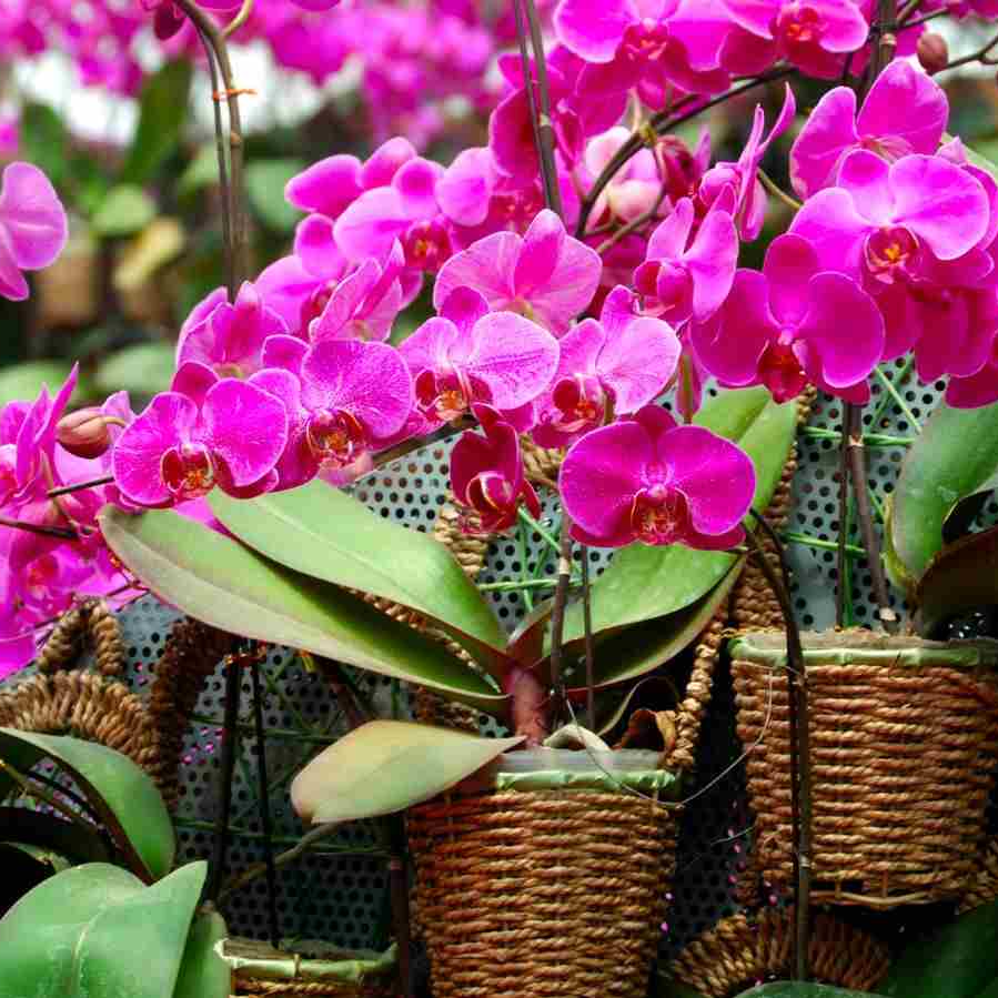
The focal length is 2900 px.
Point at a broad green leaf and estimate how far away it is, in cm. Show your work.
Position in the image: (281, 603)
Endpoints: (100, 522), (505, 699)
Span in the image = sqrt((505 - 100)**2 + (699 - 522)**2) = 442 px
Physical span ~ 20.6 cm
Depth = focal length * physical span / span in the image = 2900 * 20.6 / 442 = 135.2 cm
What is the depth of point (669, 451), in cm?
115.4
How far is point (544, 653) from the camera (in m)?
1.39
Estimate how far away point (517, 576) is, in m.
1.54
